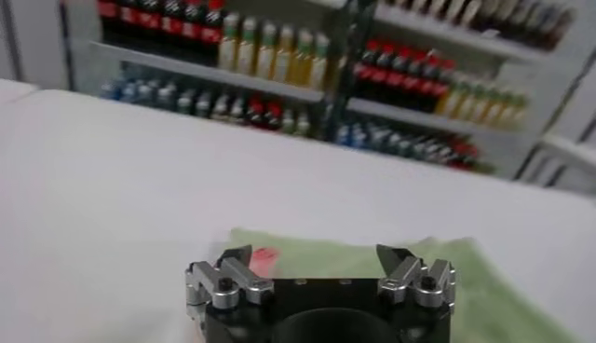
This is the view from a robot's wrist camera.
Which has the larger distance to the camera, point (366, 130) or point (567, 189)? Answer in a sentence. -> Point (567, 189) lies farther out.
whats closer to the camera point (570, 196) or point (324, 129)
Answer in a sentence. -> Point (570, 196) is nearer.
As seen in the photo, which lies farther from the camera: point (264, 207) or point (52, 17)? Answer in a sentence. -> That's point (52, 17).
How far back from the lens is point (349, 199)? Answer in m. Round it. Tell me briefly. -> About 0.5 m.
